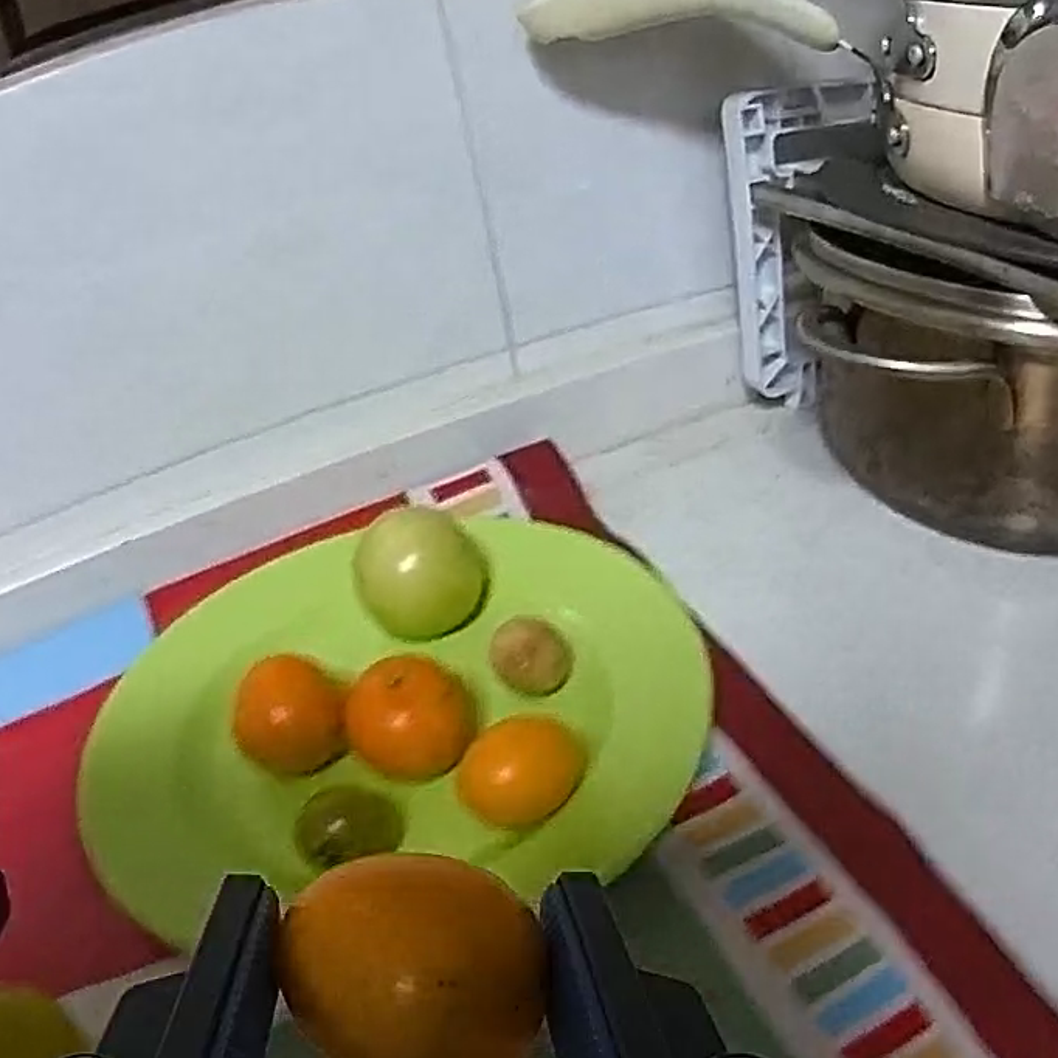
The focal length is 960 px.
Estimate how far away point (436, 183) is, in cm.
38.5
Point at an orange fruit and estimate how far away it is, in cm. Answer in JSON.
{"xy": [407, 965], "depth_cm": 10.2}
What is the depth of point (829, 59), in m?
0.397
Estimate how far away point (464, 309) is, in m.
0.422
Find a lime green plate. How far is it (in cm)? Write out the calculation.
Location: (174, 810)
Opposite edges: (80, 767), (709, 681)
Size in the image = sqrt((709 - 80)^2 + (767 - 681)^2) = 635 px
Real size: about 22.0 cm
Depth = focal length * real size / size in the image = 960 * 22.0 / 635 = 33.3 cm
